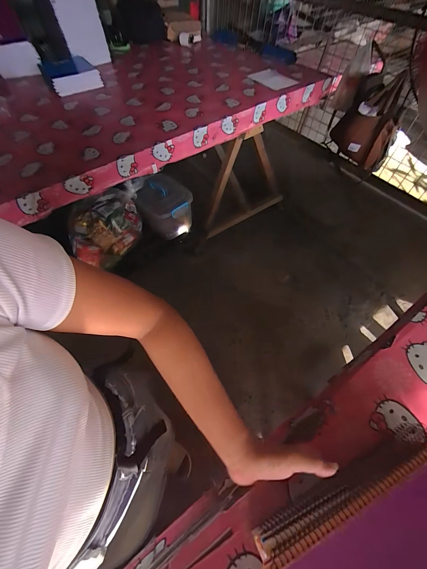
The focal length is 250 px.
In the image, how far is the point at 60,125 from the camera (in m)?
0.961

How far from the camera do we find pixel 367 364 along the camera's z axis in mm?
461

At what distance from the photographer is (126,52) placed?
1.397 meters

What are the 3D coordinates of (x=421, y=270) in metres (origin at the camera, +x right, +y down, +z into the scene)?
(1.201, -0.083, 1.424)

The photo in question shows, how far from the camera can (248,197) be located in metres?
1.494

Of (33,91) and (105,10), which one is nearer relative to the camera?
(33,91)

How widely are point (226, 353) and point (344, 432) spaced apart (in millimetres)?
944

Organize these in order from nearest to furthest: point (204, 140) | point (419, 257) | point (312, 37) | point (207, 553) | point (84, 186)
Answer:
point (207, 553) < point (84, 186) < point (204, 140) < point (419, 257) < point (312, 37)

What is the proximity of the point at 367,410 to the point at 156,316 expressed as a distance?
391mm

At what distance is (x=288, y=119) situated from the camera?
159.4 centimetres

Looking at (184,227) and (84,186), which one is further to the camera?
(184,227)

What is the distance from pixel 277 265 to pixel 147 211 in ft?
2.994

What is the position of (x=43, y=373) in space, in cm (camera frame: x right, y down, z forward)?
(-14.3, 7.5, 20.8)

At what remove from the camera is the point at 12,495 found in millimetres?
180

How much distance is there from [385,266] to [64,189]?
1.728 m

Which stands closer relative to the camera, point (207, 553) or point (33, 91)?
point (207, 553)

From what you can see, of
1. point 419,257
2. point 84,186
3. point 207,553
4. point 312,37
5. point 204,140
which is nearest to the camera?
point 207,553

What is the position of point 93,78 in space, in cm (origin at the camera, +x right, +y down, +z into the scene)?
(-53.2, -90.9, 109.0)

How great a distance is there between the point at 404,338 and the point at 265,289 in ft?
4.034

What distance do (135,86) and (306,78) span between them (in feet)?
2.708

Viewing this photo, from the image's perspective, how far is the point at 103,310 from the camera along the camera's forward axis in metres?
0.271

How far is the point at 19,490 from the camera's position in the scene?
0.185m

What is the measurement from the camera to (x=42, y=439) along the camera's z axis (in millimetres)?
207
